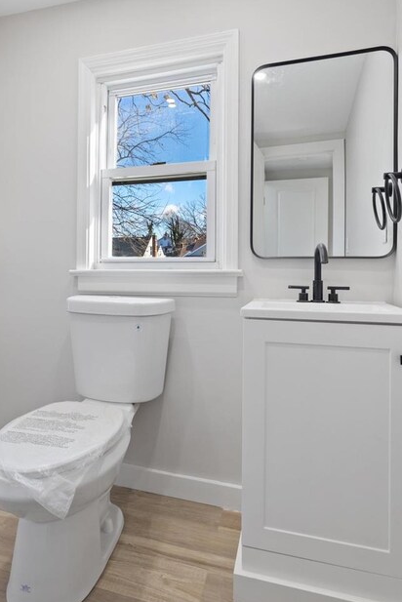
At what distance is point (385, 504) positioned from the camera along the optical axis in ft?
4.10

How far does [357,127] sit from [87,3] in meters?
1.39

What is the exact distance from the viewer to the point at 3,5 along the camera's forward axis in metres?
1.93

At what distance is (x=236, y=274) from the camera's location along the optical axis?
5.84 feet

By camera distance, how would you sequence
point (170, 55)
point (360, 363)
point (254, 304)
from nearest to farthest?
1. point (360, 363)
2. point (254, 304)
3. point (170, 55)

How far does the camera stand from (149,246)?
2.00m

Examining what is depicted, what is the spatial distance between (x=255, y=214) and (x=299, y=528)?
1.13 metres

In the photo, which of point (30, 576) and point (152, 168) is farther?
point (152, 168)

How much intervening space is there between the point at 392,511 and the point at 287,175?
121 cm

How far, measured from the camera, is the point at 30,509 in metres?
1.16

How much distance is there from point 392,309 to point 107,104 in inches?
62.9

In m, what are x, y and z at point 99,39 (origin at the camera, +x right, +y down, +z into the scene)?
(-0.48, -1.24, 1.89)

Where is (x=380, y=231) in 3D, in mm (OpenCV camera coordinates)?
(669, -267, 1637)

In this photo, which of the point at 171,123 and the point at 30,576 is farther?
the point at 171,123

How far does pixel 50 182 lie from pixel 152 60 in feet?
2.45

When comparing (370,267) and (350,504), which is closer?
(350,504)

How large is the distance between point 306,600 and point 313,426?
50cm

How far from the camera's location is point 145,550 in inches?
61.1

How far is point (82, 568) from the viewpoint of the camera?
1.32 meters

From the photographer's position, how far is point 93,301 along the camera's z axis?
169 centimetres

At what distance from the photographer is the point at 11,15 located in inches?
78.8

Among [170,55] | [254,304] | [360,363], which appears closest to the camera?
[360,363]

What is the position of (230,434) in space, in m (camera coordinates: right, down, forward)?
(0.12, 0.56, 1.84)
